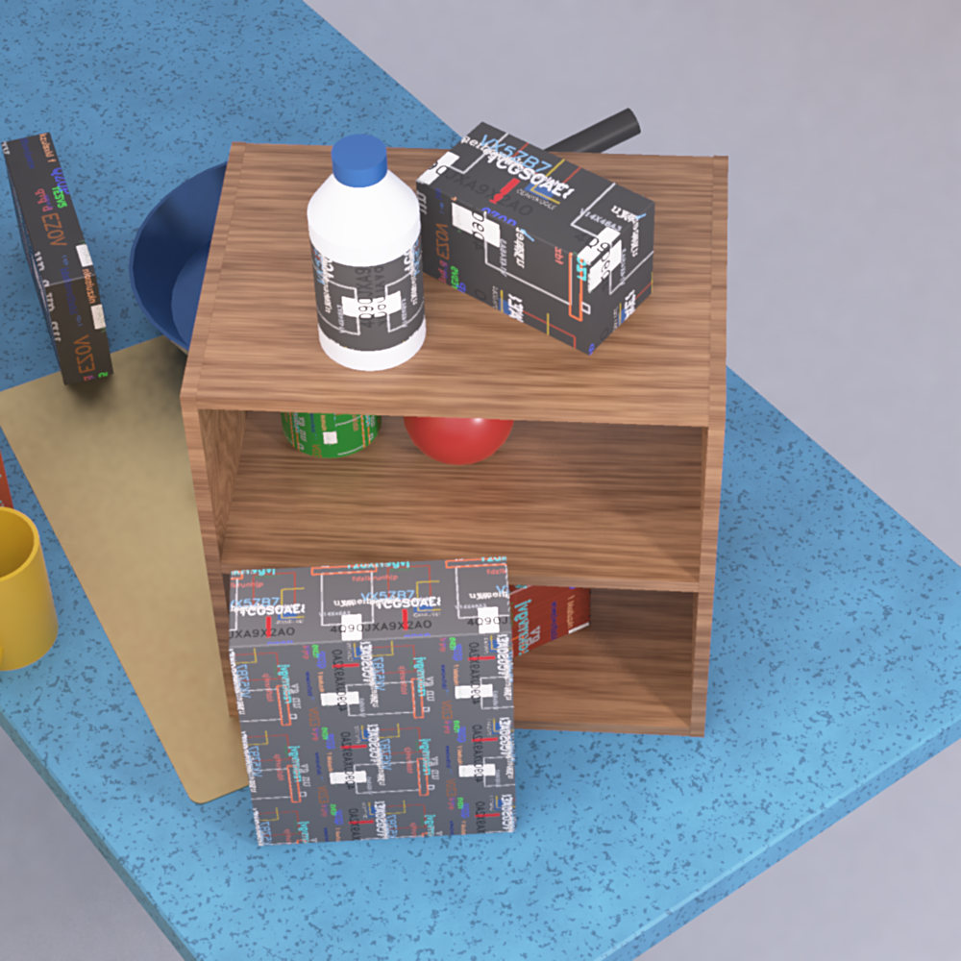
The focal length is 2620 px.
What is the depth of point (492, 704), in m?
1.544
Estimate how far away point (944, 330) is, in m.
2.787
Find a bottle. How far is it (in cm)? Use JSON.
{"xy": [366, 259], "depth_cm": 143.4}
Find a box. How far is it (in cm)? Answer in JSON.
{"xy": [58, 258], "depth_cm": 185.8}
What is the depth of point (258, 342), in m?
1.515
